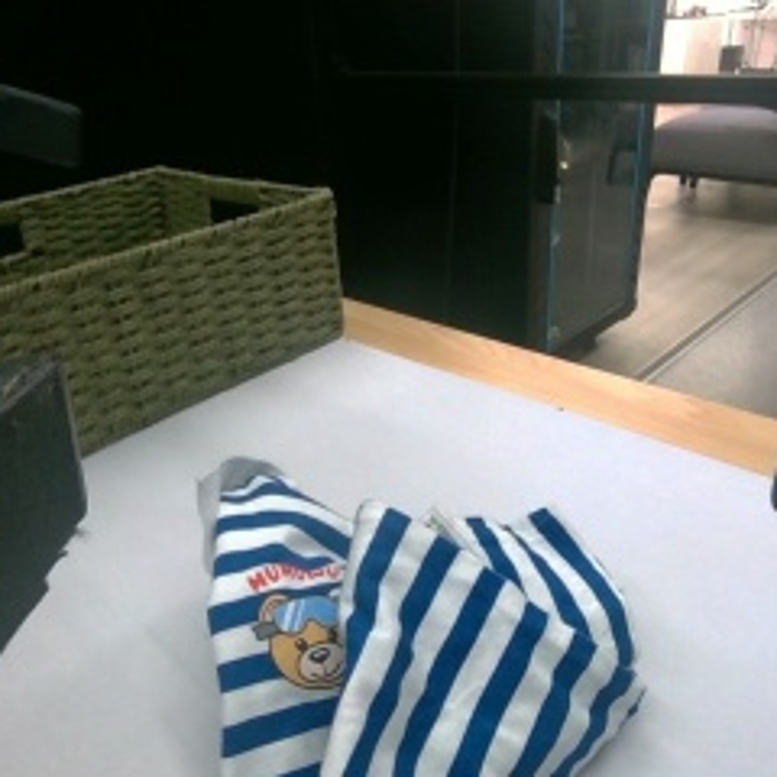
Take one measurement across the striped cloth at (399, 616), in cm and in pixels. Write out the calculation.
Physical span: about 15.0 cm
Opposite edges: (208, 616), (626, 616)
Apparent span = 626 - 208 = 418 px
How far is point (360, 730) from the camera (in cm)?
20.1
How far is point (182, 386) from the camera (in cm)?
48.3
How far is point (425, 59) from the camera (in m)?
1.40
